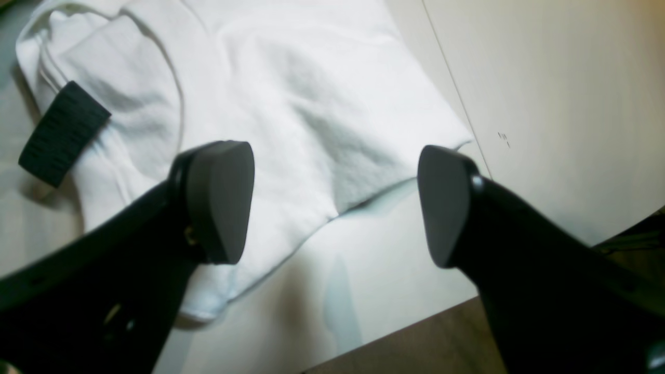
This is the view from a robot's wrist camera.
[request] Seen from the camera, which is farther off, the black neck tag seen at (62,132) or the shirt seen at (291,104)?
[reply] shirt
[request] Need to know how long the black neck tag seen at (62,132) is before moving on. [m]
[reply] 0.045
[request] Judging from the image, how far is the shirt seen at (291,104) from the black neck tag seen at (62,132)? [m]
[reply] 0.117
